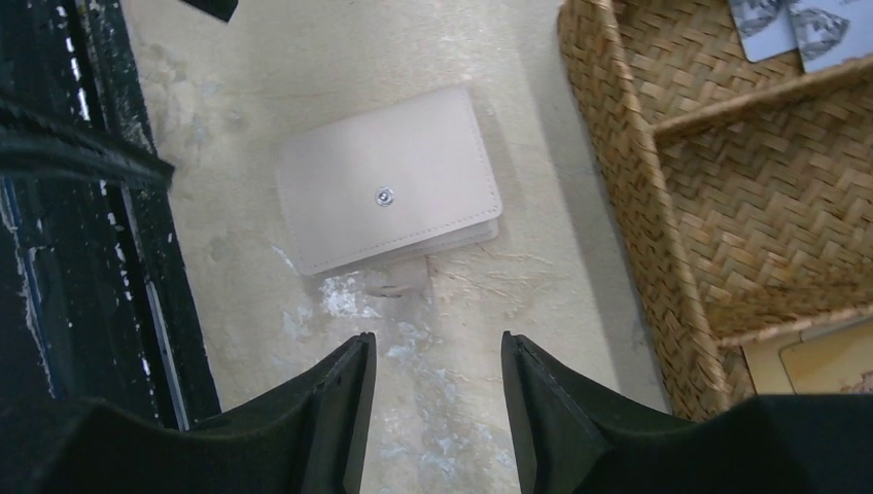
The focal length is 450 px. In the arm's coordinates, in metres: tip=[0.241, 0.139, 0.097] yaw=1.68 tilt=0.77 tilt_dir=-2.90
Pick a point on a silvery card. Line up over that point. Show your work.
Silvery card: at (832, 23)
Where the gripper would land: (461, 324)
Offset right in the image ≈ 0.174 m
Offset up in the image ≈ 0.142 m
Image right, in the arm's axes = (cos(yaw), sin(yaw)) = (cos(1.68), sin(1.68)) = (-0.109, 0.994)
Image up, in the arm's axes = (-sin(yaw), cos(yaw)) = (-0.994, -0.109)
Move = offset right * image right + offset up * image up = 0.174 * (-0.109, 0.994) + 0.142 * (-0.994, -0.109) = (-0.160, 0.157) m
Target = tip + move = (0.241, 0.139) + (-0.160, 0.157) = (0.081, 0.296) m
Distance to move = sqrt((-0.160)^2 + 0.157^2) = 0.224 m
Lined up already (within 0.02 m)? 0.224 >= 0.02, so no
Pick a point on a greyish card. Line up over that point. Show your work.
Greyish card: at (762, 20)
Where the gripper would land: (461, 324)
Offset right in the image ≈ 0.147 m
Offset up in the image ≈ 0.147 m
Image right, in the arm's axes = (cos(yaw), sin(yaw)) = (cos(1.68), sin(1.68)) = (-0.109, 0.994)
Image up, in the arm's axes = (-sin(yaw), cos(yaw)) = (-0.994, -0.109)
Move = offset right * image right + offset up * image up = 0.147 * (-0.109, 0.994) + 0.147 * (-0.994, -0.109) = (-0.162, 0.130) m
Target = tip + move = (0.241, 0.139) + (-0.162, 0.130) = (0.079, 0.269) m
Distance to move = sqrt((-0.162)^2 + 0.130^2) = 0.208 m
Lined up already (within 0.02 m)? 0.208 >= 0.02, so no
